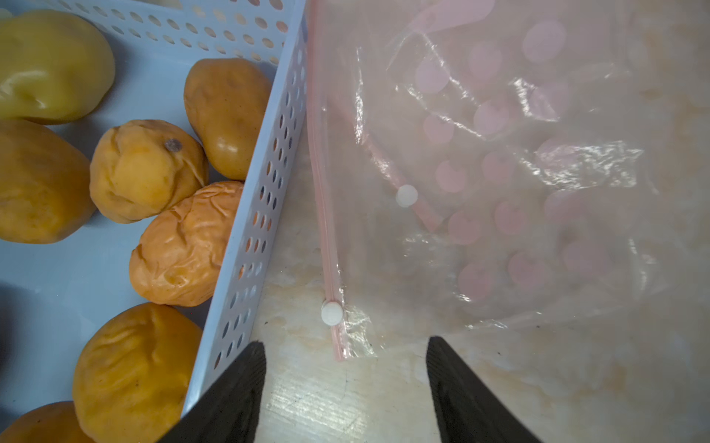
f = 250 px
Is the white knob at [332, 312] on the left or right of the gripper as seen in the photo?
left

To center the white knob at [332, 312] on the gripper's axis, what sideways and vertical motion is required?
1.2 centimetres to the left and 5.9 centimetres down

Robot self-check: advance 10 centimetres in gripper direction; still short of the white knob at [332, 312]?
nope

